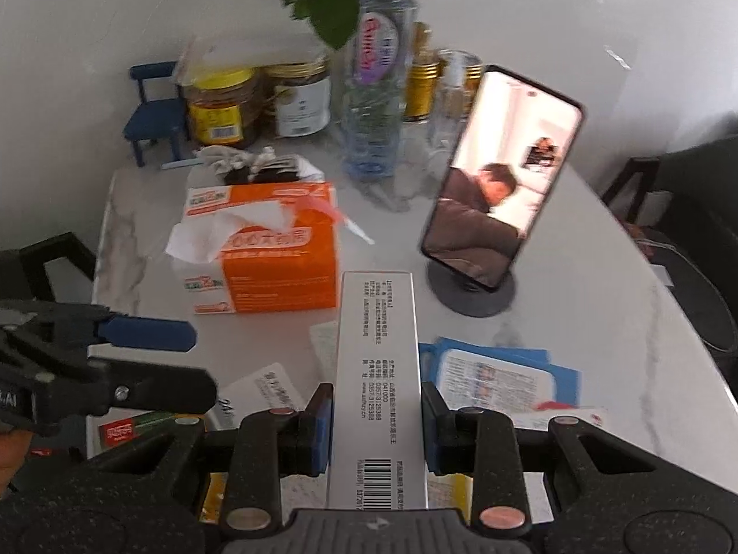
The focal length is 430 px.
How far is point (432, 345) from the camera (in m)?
0.285
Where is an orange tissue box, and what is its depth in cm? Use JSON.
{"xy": [248, 249], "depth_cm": 31.1}
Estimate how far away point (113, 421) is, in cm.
28.0
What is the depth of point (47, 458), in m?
0.475
